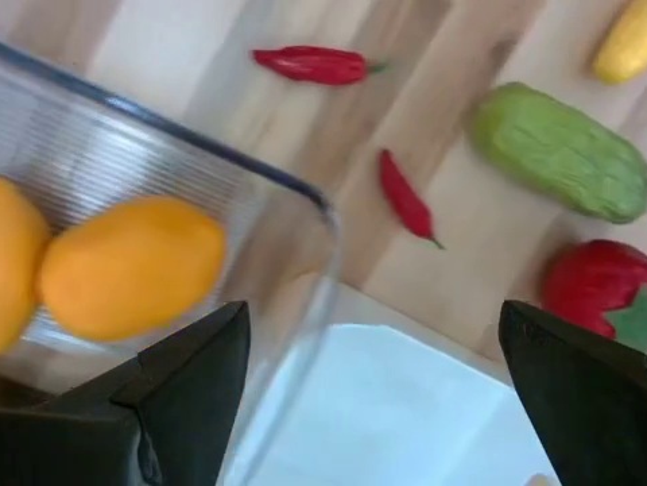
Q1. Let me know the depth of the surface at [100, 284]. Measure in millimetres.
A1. Looks like 175 millimetres.

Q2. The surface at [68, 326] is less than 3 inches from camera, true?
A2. No

